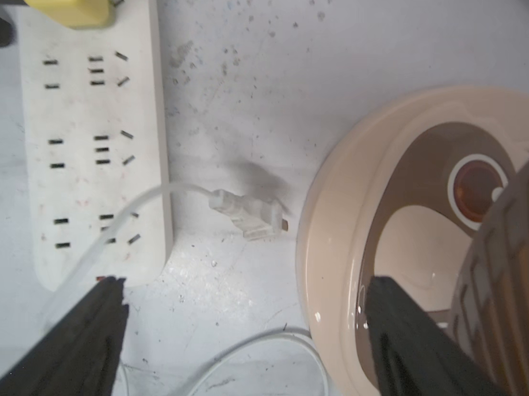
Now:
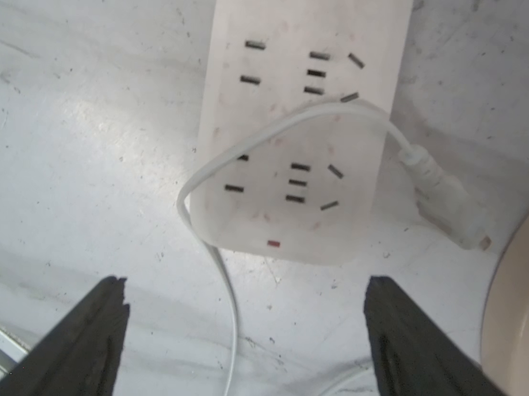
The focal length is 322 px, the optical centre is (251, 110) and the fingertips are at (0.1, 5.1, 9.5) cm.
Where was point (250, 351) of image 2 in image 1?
[130, 375]
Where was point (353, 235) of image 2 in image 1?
[156, 256]
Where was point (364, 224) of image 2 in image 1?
[163, 245]
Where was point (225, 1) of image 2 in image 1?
[29, 117]
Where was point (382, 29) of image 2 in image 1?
[138, 110]
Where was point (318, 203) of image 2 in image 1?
[126, 239]
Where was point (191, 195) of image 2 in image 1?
[33, 259]
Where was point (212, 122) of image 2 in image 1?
[37, 201]
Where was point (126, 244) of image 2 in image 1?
[11, 313]
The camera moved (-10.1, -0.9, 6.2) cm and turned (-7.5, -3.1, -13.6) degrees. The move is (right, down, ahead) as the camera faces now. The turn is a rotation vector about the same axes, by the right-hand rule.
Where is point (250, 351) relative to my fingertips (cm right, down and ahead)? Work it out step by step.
Same point in image 1: (130, 375)
Lens distortion: small
Without the rotation = (130, 375) rotated by (7.5, 3.1, 13.6) degrees = (111, 278)
Shift in x = 111 - 250 = -139 px
Pixels from centre = 111 - 251 = -140 px
Depth = (focal length * move right - pixels from centre * move ahead) / shift = (322 * (-10.1) - (-140) * 6.2) / (-139) = (-3252.2 - (-868)) / (-139) = -2384.2 / (-139) = 17.2 cm
Right of the camera: about 0.0 cm
Down from the camera: about 12.1 cm
From the fingertips = (right, down, depth) - fingertips = (0.0, 12.1, 17.2) - (0.1, 5.1, 9.5) = (-0.1, 7.0, 7.7) cm
Between the fingers? no
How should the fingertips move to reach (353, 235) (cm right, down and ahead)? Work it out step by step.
Same point in image 1: (156, 256)
Lens distortion: small
Without the rotation = (156, 256) rotated by (7.5, 3.1, 13.6) degrees = (153, 184)
Shift in x = 153 - 353 = -200 px
Pixels from centre = 153 - 251 = -98 px
Depth = (focal length * move right - pixels from centre * move ahead) / shift = (322 * (-10.1) - (-98) * 6.2) / (-200) = (-3252.2 - (-607.6)) / (-200) = -2644.6 / (-200) = 13.2 cm
Right of the camera: about 4.2 cm
Down from the camera: about 4.8 cm
From the fingertips = (right, down, depth) - fingertips = (4.2, 4.8, 13.2) - (0.1, 5.1, 9.5) = (4.1, -0.3, 3.7) cm
Between the fingers? no
